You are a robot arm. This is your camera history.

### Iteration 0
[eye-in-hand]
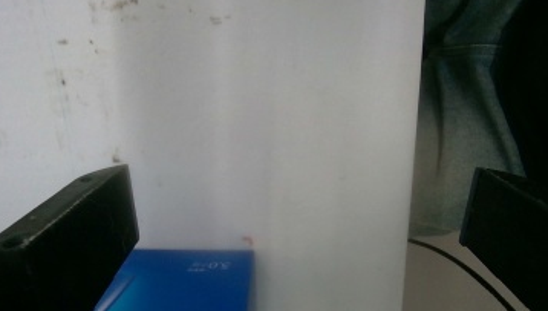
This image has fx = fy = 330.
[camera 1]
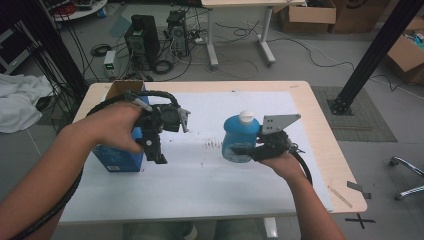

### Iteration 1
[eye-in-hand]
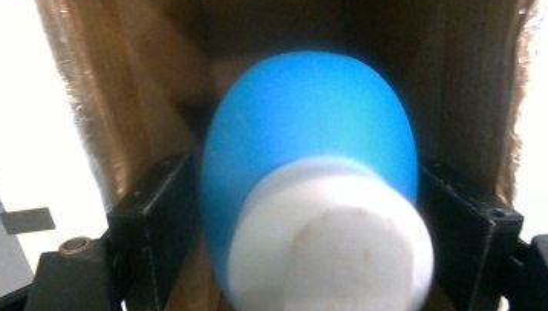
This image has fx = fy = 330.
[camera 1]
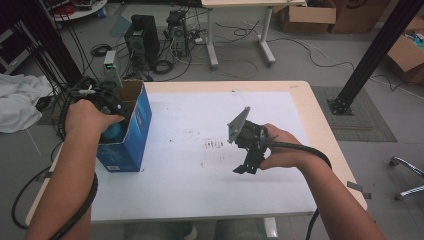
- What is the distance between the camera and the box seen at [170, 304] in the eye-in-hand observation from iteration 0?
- 22.7 cm
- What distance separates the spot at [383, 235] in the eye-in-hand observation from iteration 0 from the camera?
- 30.1 cm
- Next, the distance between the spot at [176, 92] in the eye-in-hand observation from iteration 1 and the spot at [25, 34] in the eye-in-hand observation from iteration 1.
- 18.6 cm
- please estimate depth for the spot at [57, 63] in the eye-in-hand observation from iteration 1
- 7.0 cm
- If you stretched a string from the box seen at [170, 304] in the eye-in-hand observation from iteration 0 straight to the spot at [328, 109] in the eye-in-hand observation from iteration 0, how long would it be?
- 19.1 cm
